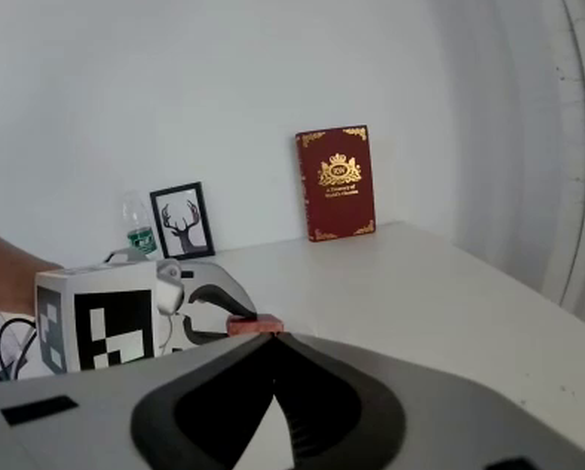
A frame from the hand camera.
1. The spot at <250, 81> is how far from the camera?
477 mm.
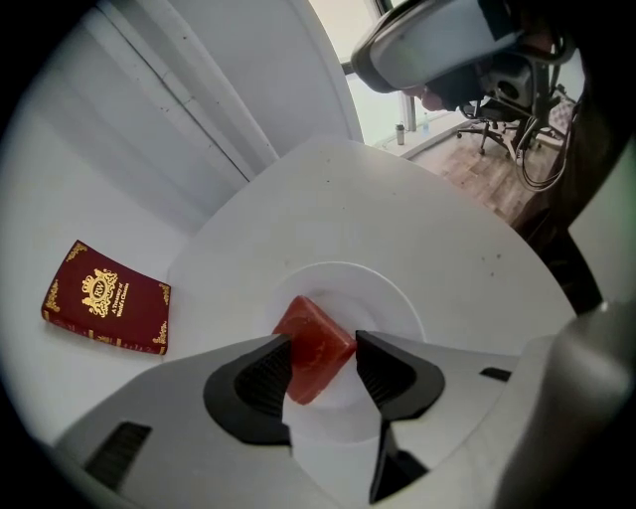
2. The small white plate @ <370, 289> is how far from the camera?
114 mm.
